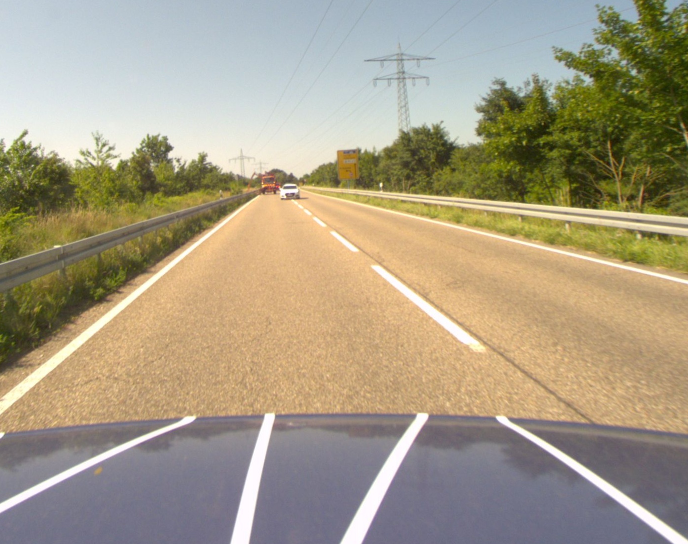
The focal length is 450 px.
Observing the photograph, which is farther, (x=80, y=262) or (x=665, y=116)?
(x=665, y=116)

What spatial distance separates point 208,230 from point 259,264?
23.6 feet

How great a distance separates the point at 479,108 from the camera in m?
26.6

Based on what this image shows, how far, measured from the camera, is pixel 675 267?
7.97 metres

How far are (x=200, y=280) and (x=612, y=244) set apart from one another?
7.73 meters

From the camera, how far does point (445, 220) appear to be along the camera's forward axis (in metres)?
16.8

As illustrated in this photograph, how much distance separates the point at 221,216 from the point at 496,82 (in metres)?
17.0

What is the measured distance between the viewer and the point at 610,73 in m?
14.5

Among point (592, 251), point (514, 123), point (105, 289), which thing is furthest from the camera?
point (514, 123)

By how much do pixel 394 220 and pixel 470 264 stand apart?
9.23m

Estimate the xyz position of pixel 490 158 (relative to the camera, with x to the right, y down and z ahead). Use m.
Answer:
(7.92, -6.41, 26.07)

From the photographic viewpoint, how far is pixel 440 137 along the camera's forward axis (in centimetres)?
4184

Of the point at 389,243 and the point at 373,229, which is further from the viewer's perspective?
the point at 373,229

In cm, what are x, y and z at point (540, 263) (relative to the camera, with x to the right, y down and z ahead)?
(369, -25, 960)

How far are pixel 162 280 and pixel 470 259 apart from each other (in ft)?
20.4

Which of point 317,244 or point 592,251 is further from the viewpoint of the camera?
point 317,244

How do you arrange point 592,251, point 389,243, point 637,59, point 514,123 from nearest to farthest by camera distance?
point 592,251
point 389,243
point 637,59
point 514,123

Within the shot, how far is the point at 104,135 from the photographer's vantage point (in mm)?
23740

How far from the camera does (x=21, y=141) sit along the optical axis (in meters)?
16.5

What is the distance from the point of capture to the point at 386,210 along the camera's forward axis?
2333 centimetres

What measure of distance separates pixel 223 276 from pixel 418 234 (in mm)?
7357

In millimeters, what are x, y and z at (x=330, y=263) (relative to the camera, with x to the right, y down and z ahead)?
(-337, -199, 9570)

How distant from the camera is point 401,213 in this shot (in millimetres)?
21539
